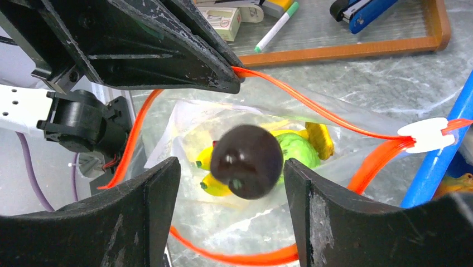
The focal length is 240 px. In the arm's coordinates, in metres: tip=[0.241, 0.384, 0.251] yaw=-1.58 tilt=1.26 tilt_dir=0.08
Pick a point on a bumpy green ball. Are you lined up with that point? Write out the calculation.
Bumpy green ball: at (301, 149)
Spot straight below the gripper: (279, 201)
Offset right in the picture ≈ 0.041 m
Offset up in the picture ≈ 0.045 m
Picture right, in the arm's axes = (cos(yaw), sin(yaw)) = (cos(-1.58), sin(-1.58)) = (-0.009, -1.000)
Picture up, in the arm's axes = (-sin(yaw), cos(yaw)) = (1.000, -0.009)
Move = offset right × picture right + offset up × picture up = 0.041 × (-0.009, -1.000) + 0.045 × (1.000, -0.009) = (0.045, -0.041) m
New position = tip + move = (0.241, 0.384) + (0.045, -0.041) = (0.286, 0.343) m
Length of the move = √(0.045² + (-0.041)²) = 0.061 m
Lined up (within 0.02 m)? 0.061 ≥ 0.02, so no
